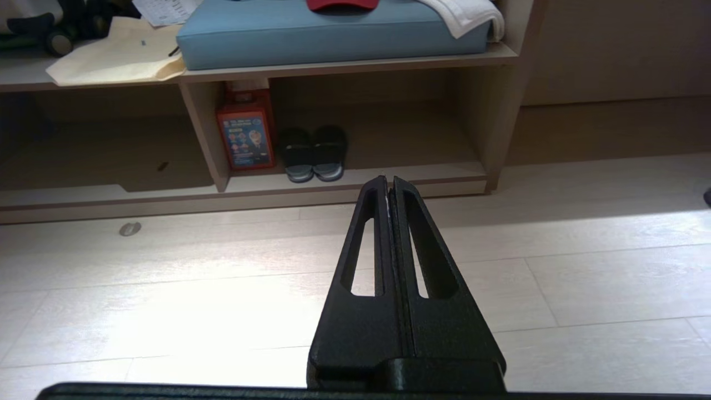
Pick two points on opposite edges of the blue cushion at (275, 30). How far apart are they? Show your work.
Actual size ~ 58.8 cm
Edges: (177, 36), (441, 21)
Apparent size = sqrt((441 - 177)**2 + (36 - 21)**2) = 264 px
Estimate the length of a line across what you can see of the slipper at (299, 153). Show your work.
Actual size ~ 9.8 cm
Edges: (282, 159), (313, 150)
Apparent size = sqrt((313 - 282)**2 + (159 - 150)**2) = 32 px
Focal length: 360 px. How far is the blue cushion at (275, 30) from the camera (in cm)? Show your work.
Distance from the camera = focal length * actual size / apparent size = 360 * 58.8 / 264 = 80.2 cm
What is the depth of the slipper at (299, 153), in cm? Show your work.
Distance from the camera = focal length * actual size / apparent size = 360 * 9.8 / 32 = 110.3 cm
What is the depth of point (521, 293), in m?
0.862
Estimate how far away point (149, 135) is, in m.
1.290
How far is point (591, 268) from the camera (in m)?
0.908
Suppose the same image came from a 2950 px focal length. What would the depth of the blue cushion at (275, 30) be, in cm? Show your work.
Distance from the camera = focal length * actual size / apparent size = 2950 * 58.8 / 264 = 657.0 cm
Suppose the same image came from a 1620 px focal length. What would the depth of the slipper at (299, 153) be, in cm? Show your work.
Distance from the camera = focal length * actual size / apparent size = 1620 * 9.8 / 32 = 496.1 cm
